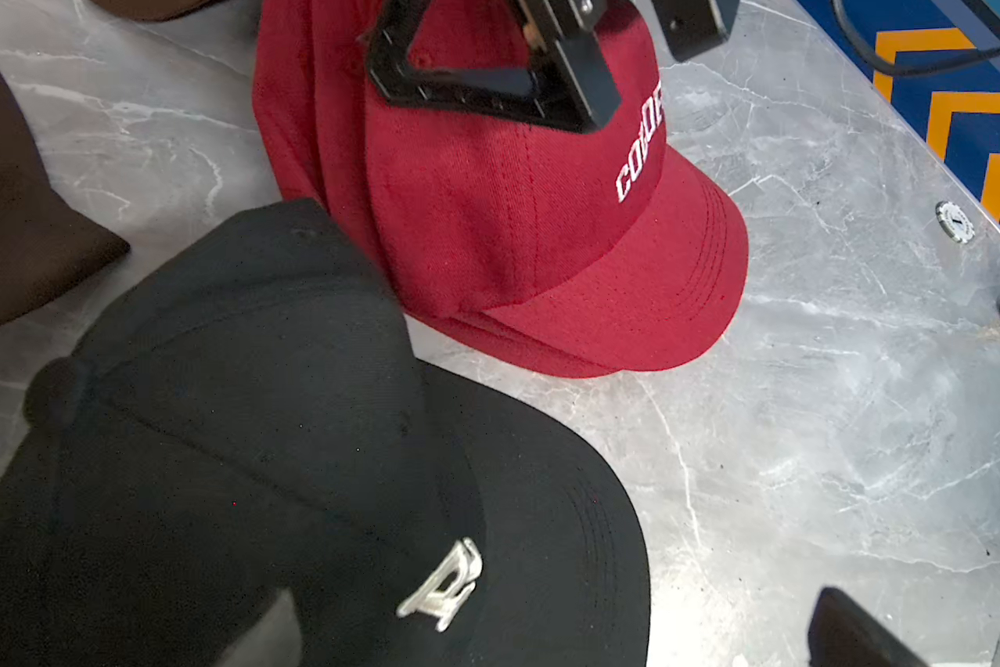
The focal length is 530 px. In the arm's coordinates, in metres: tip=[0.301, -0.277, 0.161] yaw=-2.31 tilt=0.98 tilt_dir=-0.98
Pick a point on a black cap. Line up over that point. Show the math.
Black cap: pixel (250, 454)
Where the gripper would land: (460, 611)
Error right in the picture ≈ -0.064 m
Error up in the picture ≈ 0.033 m
Picture right, in the arm's axes = (cos(yaw), sin(yaw)) = (cos(-2.31), sin(-2.31)) = (-0.674, -0.739)
Picture up, in the arm's axes = (-sin(yaw), cos(yaw)) = (0.739, -0.674)
Move = error right × picture right + error up × picture up = -0.064 × (-0.674, -0.739) + 0.033 × (0.739, -0.674) = (0.068, 0.025) m
Target = tip + move = (0.301, -0.277) + (0.068, 0.025) = (0.369, -0.252) m
Length of the move = √(0.068² + 0.025²) = 0.072 m
Already lined up (within 0.02 m)? 0.072 ≥ 0.02, so no
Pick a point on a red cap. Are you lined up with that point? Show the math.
Red cap: pixel (557, 245)
Where the gripper would land: (460, 611)
Error right in the picture ≈ 0.025 m
Error up in the picture ≈ 0.127 m
Picture right, in the arm's axes = (cos(yaw), sin(yaw)) = (cos(-2.31), sin(-2.31)) = (-0.674, -0.739)
Picture up, in the arm's axes = (-sin(yaw), cos(yaw)) = (0.739, -0.674)
Move = error right × picture right + error up × picture up = 0.025 × (-0.674, -0.739) + 0.127 × (0.739, -0.674) = (0.077, -0.104) m
Target = tip + move = (0.301, -0.277) + (0.077, -0.104) = (0.378, -0.381) m
Length of the move = √(0.077² + (-0.104)²) = 0.129 m
Lined up (within 0.02 m)? 0.129 ≥ 0.02, so no
